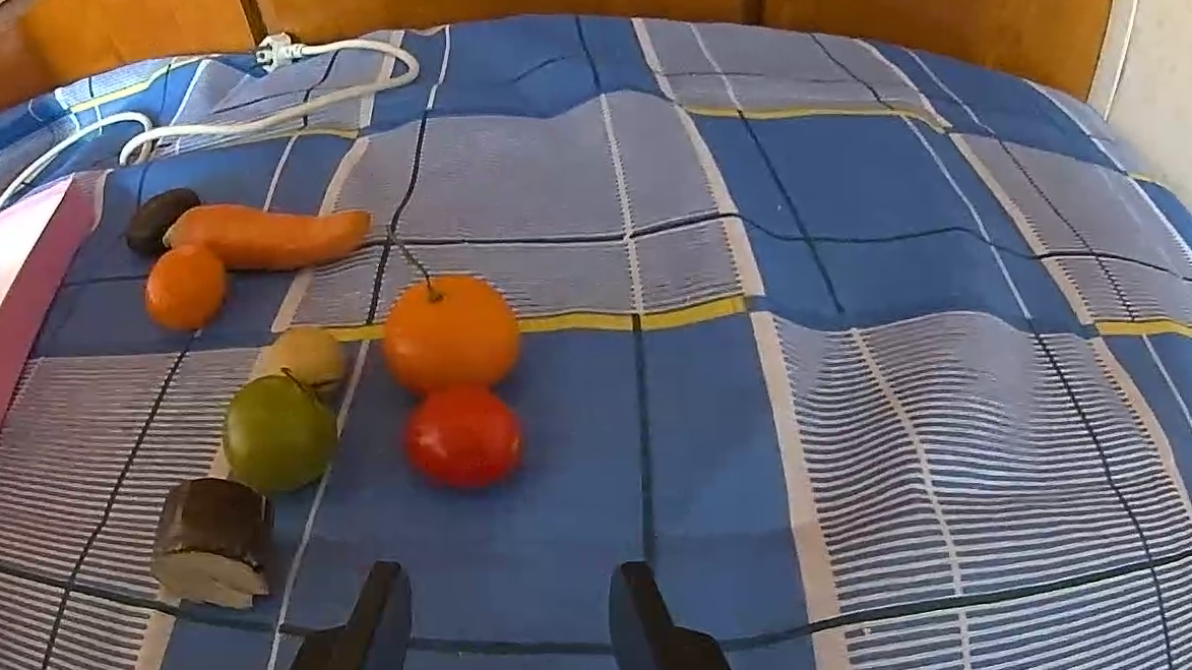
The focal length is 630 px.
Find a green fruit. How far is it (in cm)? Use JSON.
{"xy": [276, 423], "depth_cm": 16.2}
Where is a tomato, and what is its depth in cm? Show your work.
Position in the image: (462, 437)
Opposite edges: (404, 437), (520, 437)
Size in pixels = 520 - 404 = 116 px
Physical size ≈ 3.1 cm
Depth = focal length × physical size / size in pixels = 630 × 3.1 / 116 = 16.8 cm
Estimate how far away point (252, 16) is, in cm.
40.3
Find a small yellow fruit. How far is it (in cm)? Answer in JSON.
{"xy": [305, 350], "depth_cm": 18.8}
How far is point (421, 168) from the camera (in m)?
0.277
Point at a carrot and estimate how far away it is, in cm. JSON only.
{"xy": [248, 240], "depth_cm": 23.6}
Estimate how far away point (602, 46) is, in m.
0.342
